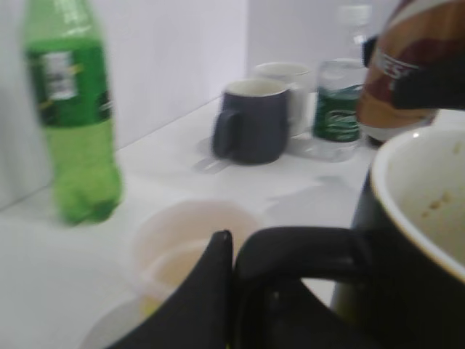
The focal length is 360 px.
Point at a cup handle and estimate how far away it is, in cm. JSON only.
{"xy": [227, 123], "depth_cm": 39.2}
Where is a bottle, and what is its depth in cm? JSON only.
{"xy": [63, 43], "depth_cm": 26.1}
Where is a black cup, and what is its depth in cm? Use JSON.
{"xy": [251, 127], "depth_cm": 41.0}
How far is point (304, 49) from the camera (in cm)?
71.5
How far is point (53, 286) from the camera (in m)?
0.26
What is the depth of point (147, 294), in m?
0.16
